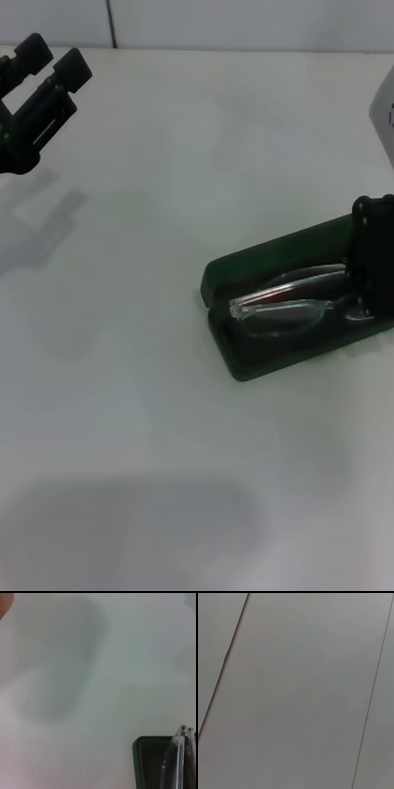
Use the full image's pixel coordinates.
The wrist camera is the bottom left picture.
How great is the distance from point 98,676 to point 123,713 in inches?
2.15

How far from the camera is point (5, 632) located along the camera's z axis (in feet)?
0.98

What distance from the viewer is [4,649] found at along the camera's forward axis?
29.0cm

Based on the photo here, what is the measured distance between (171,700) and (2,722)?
189mm

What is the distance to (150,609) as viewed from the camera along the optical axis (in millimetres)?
355

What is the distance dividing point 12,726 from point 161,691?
0.568 ft

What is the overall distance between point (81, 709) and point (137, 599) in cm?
18.9

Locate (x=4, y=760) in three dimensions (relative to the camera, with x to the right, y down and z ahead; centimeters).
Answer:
(-8.9, 6.6, 24.3)

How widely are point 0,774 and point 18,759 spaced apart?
0.02m

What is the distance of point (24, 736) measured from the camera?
0.26m

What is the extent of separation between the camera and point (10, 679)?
0.906 ft

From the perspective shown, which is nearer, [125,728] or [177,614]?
[125,728]

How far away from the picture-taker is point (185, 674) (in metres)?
0.32

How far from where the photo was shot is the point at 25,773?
9.48 inches

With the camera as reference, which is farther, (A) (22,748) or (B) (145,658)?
(B) (145,658)

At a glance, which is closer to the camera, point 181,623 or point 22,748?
point 22,748

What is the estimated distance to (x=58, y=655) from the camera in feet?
0.98

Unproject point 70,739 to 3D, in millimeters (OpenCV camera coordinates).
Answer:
(-28, 50, 260)

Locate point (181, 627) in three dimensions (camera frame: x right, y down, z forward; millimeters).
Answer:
(120, -91, 349)

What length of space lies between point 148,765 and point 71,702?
10.6 cm

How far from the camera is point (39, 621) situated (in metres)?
0.31
